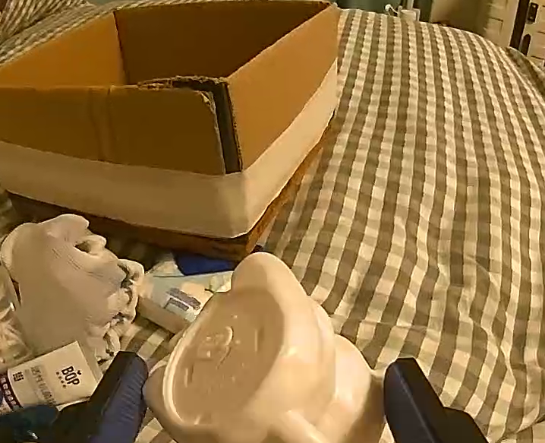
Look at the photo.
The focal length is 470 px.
How far into the scene is the surface at (250, 204), counting from the camera?
10 inches.
Between the surface at (543, 276) and the surface at (371, 85), what's closest to the camera?
The surface at (543, 276).
Would you say the surface at (234, 114) lies more than 3.9 inches from where the camera is?
Yes.
Depth reading at the surface at (302, 87)?
11 inches.
What distance separates the surface at (77, 162) from the camera?
10 inches.
What depth does the camera see the surface at (71, 301) at?
9 inches.
Give me the direct distance from the surface at (302, 87) to the surface at (250, 204).
3 inches.
